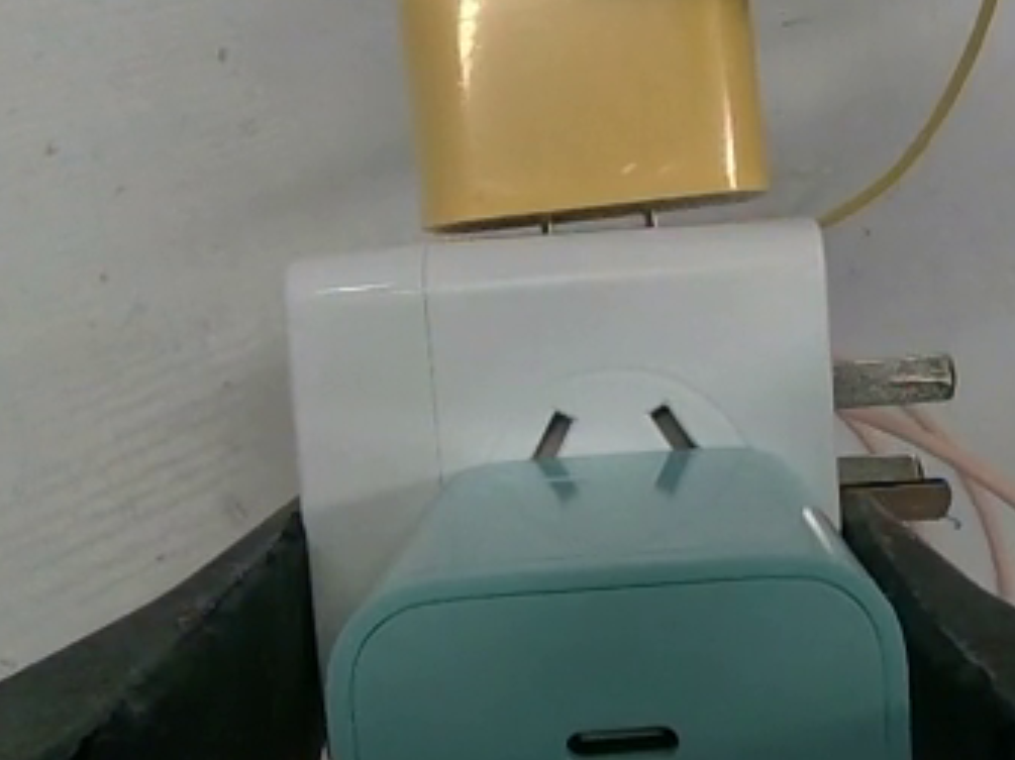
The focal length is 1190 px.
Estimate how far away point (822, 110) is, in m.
0.337
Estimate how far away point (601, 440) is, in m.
0.127
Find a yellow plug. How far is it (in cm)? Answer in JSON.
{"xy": [583, 40], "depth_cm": 13.2}
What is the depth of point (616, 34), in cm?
13.2
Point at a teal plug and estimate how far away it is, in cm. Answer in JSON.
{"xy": [616, 722], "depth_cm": 8.6}
